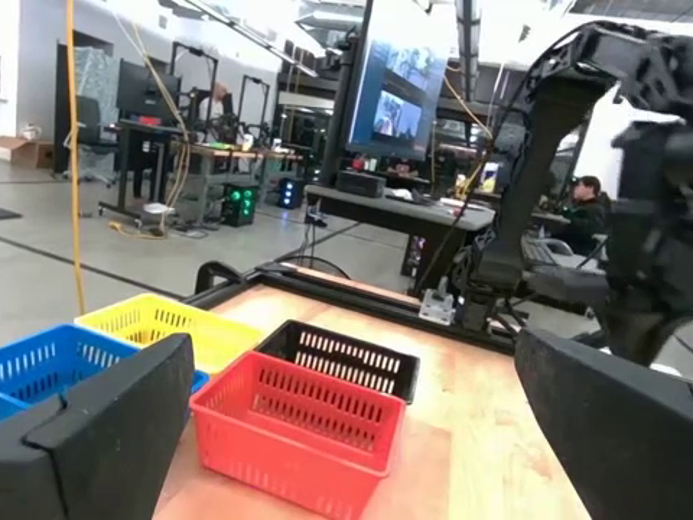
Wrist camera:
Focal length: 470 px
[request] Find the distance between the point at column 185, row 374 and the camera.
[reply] 9.8 centimetres
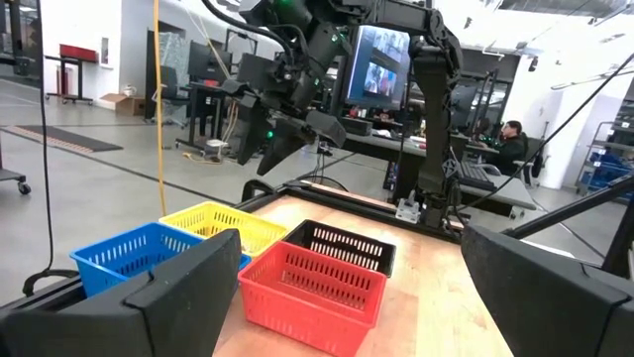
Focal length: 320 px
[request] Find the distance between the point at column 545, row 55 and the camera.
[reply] 422.7 centimetres
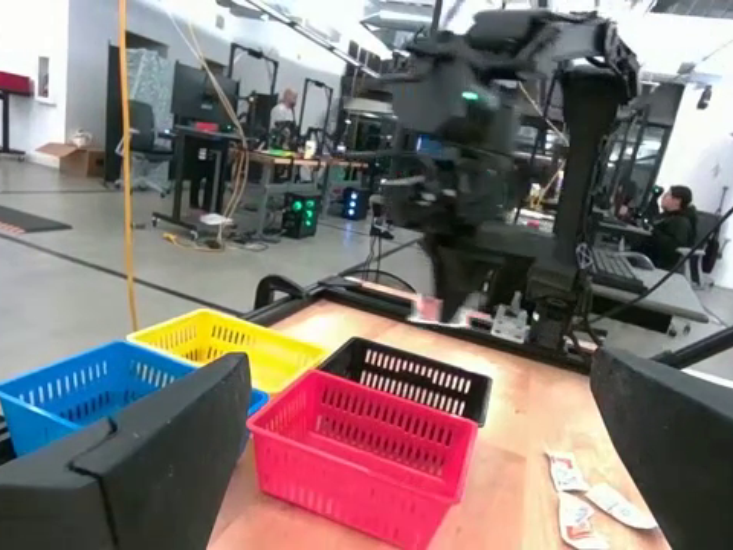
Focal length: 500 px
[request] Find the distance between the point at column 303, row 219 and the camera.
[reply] 446.2 centimetres
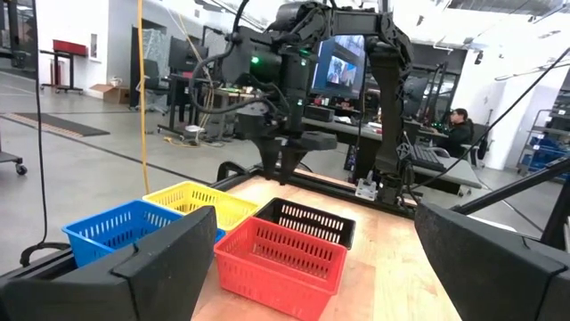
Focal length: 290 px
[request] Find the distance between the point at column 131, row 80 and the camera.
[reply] 509.2 centimetres
